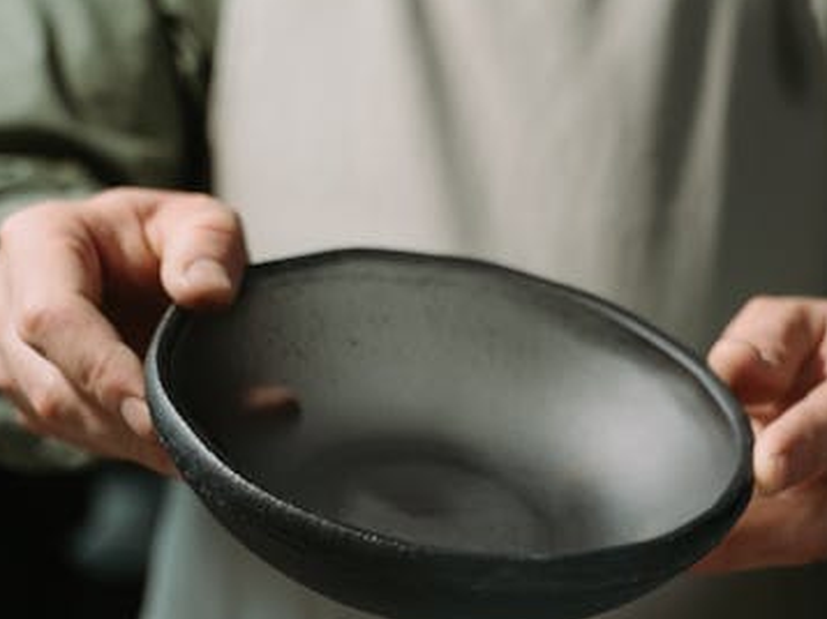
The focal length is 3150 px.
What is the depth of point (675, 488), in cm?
105.9
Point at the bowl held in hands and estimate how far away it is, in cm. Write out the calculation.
Pixel: (446, 439)
Edges: (151, 379), (747, 495)
Size in pixels = sqrt((747 - 151)^2 + (495 - 379)^2) = 607 px
Physical size: about 20.9 cm
Depth = focal length * physical size / size in pixels = 3150 * 20.9 / 607 = 108.5 cm
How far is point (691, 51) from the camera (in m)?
1.506
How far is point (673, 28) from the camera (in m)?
1.497
